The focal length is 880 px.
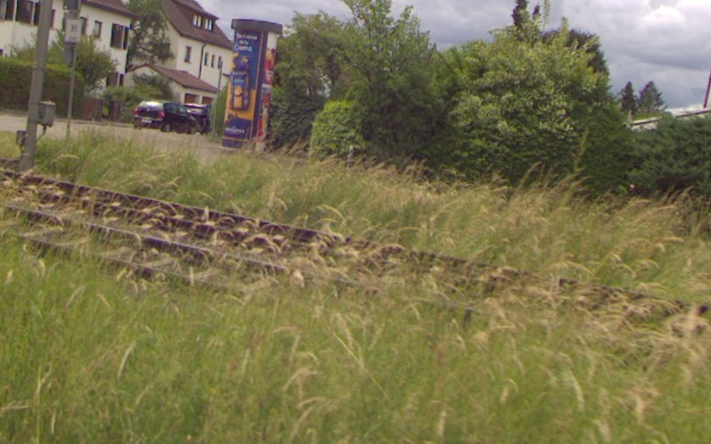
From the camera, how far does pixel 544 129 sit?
67.8ft

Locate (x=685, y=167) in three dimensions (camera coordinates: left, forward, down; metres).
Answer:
(-6.91, 19.42, -1.14)

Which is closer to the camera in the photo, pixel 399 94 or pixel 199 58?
pixel 399 94

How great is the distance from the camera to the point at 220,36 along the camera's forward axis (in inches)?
2830

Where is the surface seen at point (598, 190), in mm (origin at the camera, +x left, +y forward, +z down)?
(-5345, 20281, -708)

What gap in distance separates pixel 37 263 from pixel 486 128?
14576 millimetres

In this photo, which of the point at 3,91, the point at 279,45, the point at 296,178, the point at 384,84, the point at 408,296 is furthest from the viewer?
the point at 3,91

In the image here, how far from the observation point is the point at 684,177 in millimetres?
19524

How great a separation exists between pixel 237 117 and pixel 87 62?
18972mm

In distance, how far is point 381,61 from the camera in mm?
21993

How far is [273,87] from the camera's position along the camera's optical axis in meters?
30.8

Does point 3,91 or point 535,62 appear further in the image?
point 3,91

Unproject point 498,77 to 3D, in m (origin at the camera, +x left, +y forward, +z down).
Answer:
(-3.41, 21.52, -3.38)

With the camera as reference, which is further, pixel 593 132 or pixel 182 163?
pixel 593 132

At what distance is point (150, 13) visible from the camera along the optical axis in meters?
58.9

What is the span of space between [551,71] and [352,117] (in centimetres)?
531

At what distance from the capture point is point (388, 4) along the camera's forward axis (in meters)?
21.7

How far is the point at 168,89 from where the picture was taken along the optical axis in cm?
5497

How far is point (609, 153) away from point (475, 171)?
303 centimetres

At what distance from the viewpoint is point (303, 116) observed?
96.3ft

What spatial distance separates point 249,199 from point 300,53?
1288 cm

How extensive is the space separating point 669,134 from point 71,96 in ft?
97.5

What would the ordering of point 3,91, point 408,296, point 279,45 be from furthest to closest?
point 3,91, point 279,45, point 408,296
